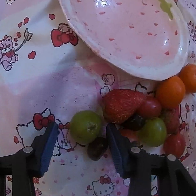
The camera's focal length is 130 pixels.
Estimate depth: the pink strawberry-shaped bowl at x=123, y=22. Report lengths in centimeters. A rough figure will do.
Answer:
around 14 cm
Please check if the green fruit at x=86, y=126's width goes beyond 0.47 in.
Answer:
yes
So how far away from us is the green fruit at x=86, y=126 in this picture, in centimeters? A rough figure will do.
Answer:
around 11 cm
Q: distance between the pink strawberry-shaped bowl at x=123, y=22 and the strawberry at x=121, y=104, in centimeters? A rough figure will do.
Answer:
around 11 cm
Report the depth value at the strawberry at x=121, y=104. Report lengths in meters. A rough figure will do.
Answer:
around 0.11 m
